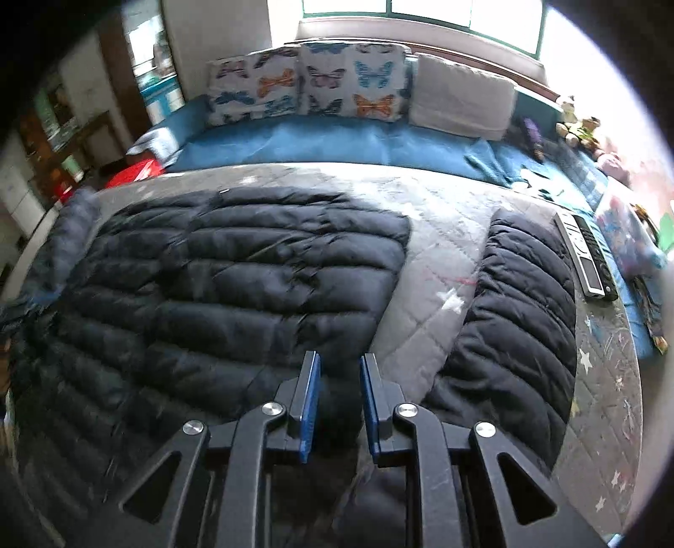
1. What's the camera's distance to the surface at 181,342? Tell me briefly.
Around 6.7 inches.
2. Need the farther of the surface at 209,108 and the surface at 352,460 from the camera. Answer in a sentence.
The surface at 209,108 is deeper.
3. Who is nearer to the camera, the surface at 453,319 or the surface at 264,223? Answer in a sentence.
The surface at 453,319 is nearer the lens.
